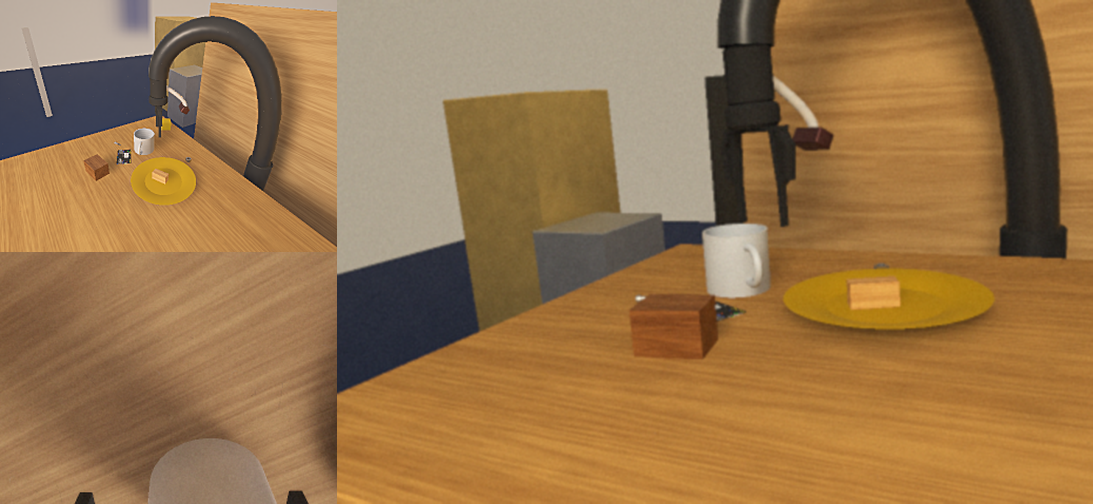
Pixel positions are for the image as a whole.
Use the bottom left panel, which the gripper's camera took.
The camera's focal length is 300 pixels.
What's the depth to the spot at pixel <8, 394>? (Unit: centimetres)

17.9 centimetres

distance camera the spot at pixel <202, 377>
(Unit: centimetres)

17.3 centimetres

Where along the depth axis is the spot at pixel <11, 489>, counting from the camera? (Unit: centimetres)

20.8 centimetres

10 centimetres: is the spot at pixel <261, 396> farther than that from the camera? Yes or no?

yes

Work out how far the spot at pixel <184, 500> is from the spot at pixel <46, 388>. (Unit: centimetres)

10.1 centimetres

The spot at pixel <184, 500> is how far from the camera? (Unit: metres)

0.146 metres

